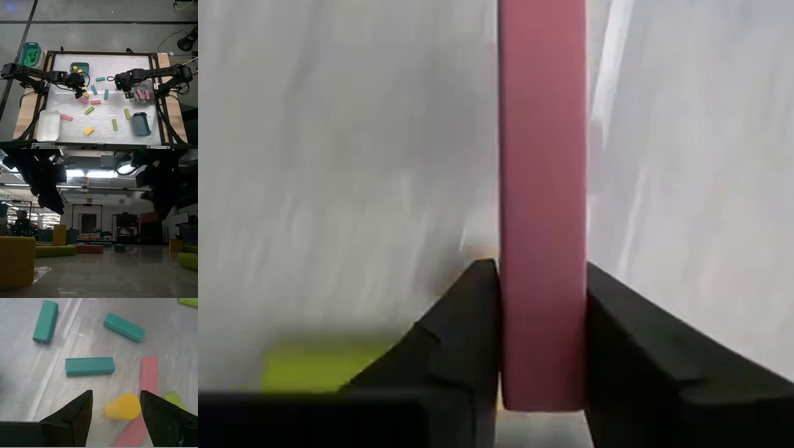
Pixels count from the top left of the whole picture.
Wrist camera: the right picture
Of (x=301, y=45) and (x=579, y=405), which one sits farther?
(x=301, y=45)

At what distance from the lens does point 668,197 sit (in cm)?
20.1

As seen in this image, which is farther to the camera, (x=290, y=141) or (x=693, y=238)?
(x=693, y=238)

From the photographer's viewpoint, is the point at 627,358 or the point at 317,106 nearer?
the point at 627,358

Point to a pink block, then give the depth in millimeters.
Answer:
(541, 178), 83 millimeters

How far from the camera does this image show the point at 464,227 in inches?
7.79

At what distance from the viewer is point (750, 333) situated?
0.218m

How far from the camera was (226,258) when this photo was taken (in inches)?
7.64

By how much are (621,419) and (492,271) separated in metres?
0.037

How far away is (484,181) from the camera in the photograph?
0.636ft

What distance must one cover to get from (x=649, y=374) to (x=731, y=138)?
158 mm

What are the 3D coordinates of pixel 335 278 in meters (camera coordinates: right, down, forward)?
(-0.063, 0.021, 0.199)

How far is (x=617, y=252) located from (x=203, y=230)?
16.0cm

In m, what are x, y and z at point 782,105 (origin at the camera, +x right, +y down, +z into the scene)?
(0.108, -0.045, 0.195)

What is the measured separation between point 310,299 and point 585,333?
0.471ft

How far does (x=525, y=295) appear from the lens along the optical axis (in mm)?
85

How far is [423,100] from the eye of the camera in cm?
18.5

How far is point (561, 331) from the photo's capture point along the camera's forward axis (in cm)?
8.6
